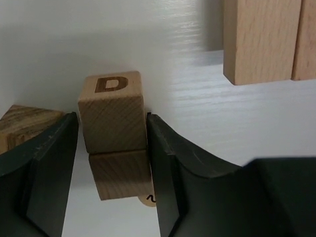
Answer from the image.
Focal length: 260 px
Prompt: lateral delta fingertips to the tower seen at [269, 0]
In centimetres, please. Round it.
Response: 6 cm to the right

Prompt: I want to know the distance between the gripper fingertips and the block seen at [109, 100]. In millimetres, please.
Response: 36 mm

